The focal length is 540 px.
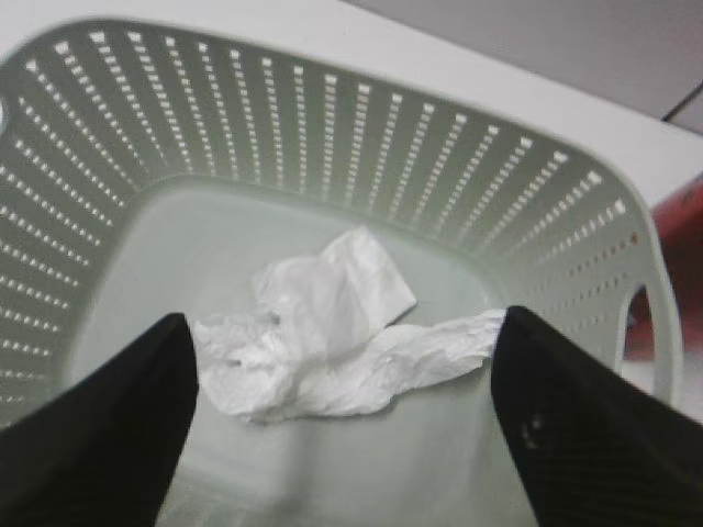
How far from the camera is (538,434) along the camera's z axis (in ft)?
0.33

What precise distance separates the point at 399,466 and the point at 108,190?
0.786 feet

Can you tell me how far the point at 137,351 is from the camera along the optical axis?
0.321 ft

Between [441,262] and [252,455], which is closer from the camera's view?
[252,455]

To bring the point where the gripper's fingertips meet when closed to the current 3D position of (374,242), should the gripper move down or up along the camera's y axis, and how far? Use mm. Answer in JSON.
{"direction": "up", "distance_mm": 26}

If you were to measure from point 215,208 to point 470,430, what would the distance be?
0.705 ft

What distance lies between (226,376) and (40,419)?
238mm

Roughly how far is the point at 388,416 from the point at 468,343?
6.5 cm

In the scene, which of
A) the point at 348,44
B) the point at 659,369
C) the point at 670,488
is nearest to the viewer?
the point at 670,488

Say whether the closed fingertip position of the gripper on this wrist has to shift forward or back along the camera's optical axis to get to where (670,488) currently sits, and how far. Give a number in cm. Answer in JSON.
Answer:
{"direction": "back", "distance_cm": 5.8}

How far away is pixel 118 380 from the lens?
0.291 ft

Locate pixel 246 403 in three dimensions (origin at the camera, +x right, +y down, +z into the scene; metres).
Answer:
(-0.060, 0.089, 0.301)

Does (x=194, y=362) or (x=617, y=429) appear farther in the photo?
(x=194, y=362)

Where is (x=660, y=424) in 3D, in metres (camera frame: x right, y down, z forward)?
(0.043, 0.026, 0.077)

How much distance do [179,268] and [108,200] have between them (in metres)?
0.06

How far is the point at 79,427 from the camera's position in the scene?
76mm

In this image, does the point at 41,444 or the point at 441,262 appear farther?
the point at 441,262

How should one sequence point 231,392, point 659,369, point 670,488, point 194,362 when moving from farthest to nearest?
point 231,392 → point 659,369 → point 194,362 → point 670,488

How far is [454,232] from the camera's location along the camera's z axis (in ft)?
1.13

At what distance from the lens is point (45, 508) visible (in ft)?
0.20

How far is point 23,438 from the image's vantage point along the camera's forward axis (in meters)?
0.07

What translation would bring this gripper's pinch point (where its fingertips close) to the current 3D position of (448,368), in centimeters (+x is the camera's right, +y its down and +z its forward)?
(5.6, 4.8, 19.4)

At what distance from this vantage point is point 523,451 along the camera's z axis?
108 millimetres

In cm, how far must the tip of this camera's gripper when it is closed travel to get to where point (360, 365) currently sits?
20.3

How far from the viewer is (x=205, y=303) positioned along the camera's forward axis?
33.8cm

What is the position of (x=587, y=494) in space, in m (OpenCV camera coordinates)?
(0.036, 0.039, 0.084)

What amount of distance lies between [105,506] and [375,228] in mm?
291
